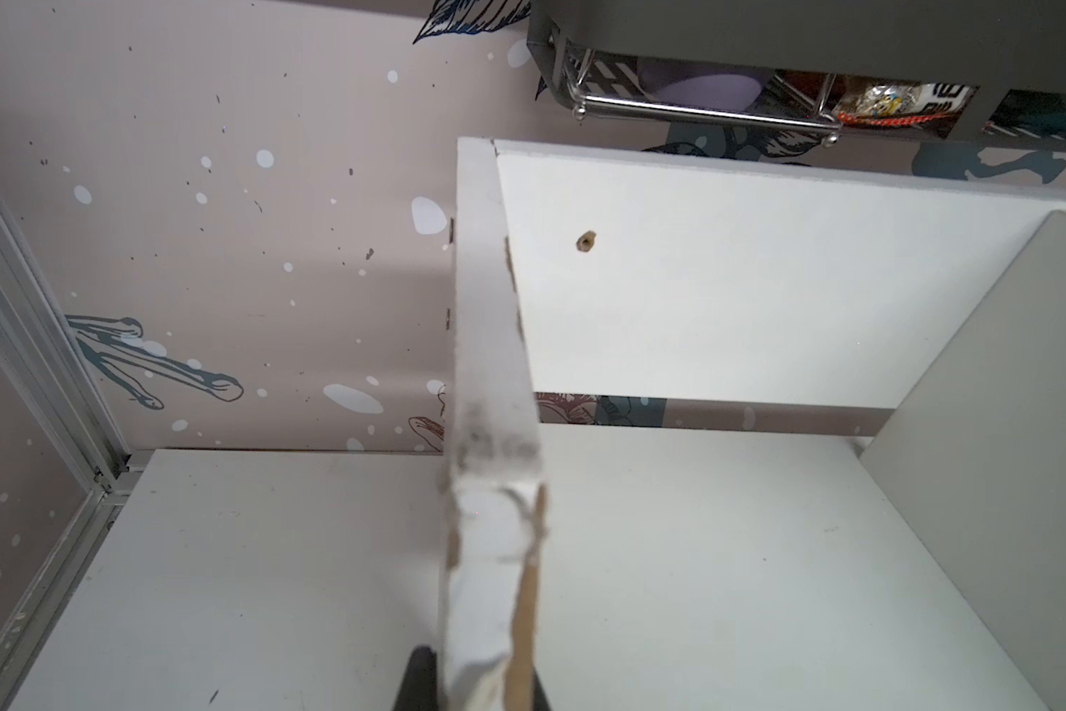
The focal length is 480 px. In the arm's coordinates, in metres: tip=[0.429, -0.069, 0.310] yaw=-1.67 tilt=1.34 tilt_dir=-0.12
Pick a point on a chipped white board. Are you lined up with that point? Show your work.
Chipped white board: at (762, 281)
Spot straight below the gripper: (477, 671)
Gap right in the picture ~ 0.090 m
Gap up in the picture ~ 0.102 m
Picture right, in the arm's axes = (cos(yaw), sin(yaw)) = (cos(-1.67), sin(-1.67)) = (-0.099, -0.995)
Picture up, in the arm's axes = (-sin(yaw), cos(yaw)) = (0.995, -0.099)
Move = gap right * picture right + gap up * picture up = 0.090 * (-0.099, -0.995) + 0.102 * (0.995, -0.099) = (0.093, -0.100) m
New position = tip + move = (0.429, -0.069) + (0.093, -0.100) = (0.522, -0.169) m
Distance to move = sqrt(0.093**2 + (-0.100)**2) = 0.137 m
Lined up (within 0.02 m)? 0.137 >= 0.02, so no
